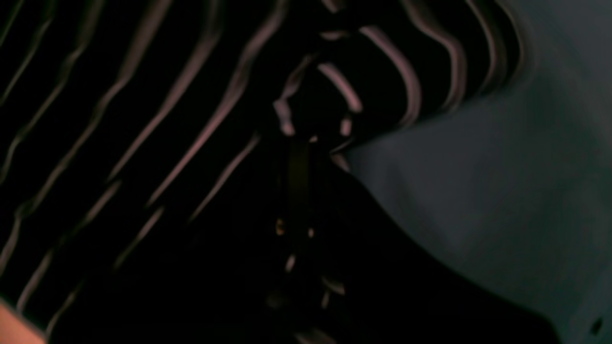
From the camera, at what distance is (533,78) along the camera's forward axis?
0.580 ft

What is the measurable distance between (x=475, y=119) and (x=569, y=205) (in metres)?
0.111

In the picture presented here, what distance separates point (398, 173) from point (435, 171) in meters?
0.028

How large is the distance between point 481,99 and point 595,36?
0.093m

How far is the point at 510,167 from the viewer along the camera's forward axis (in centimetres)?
18.8

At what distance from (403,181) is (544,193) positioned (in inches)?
4.51

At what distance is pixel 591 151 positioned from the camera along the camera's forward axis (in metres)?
0.193

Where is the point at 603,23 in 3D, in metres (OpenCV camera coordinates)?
(0.204, -0.103, 0.175)

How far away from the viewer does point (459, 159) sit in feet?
0.598

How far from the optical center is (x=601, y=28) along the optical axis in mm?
175

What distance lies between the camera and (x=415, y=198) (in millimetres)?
183

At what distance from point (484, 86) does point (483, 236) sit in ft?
0.359

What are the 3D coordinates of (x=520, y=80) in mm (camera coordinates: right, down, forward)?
(146, -62, 176)

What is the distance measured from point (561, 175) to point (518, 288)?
96 mm

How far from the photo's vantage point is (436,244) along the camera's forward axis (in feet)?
0.633

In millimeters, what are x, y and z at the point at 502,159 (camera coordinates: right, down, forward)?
(140, -9, 186)

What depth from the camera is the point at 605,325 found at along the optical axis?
0.778ft

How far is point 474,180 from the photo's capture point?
0.612 ft
